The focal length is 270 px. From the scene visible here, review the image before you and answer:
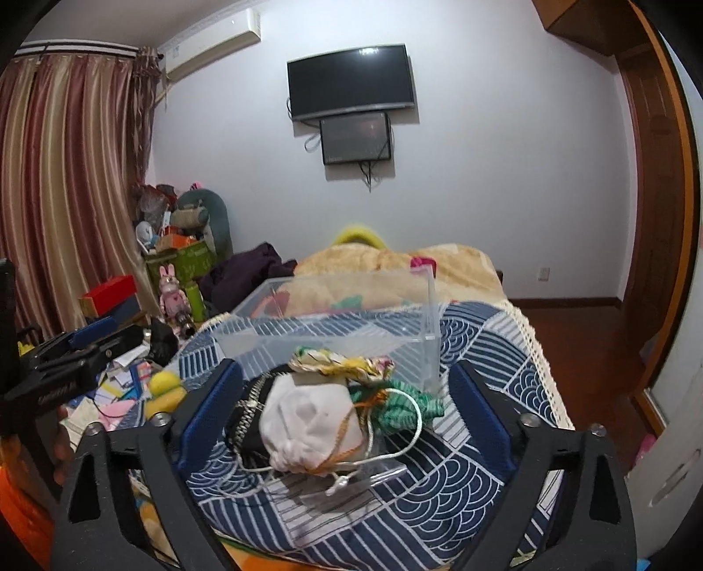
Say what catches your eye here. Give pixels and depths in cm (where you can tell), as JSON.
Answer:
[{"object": "clear bin", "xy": [334, 325]}, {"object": "white drawstring pouch", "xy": [308, 422], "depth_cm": 16.2}]

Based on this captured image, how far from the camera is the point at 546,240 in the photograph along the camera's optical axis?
1394mm

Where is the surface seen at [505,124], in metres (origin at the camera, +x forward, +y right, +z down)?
(1.178, 0.964, -0.994)

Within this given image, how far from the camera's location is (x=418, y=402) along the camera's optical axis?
19.0 cm

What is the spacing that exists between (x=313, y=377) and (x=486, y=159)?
1635 millimetres

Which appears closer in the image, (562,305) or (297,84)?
(297,84)

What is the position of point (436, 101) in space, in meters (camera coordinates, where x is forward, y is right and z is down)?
(1.227, 0.536, -1.103)

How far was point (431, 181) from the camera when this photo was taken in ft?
4.720

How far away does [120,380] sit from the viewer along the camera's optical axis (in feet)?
2.014

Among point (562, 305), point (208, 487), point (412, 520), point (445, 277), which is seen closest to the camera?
point (412, 520)

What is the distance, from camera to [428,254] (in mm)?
866

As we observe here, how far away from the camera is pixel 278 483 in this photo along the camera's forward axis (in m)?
0.183

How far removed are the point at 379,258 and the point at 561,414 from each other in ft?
2.432

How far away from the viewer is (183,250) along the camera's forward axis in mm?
1456

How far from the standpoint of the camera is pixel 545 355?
116.8 centimetres

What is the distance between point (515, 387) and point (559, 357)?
4.568ft

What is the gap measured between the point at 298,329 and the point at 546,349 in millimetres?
1479

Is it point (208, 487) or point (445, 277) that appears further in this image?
point (445, 277)
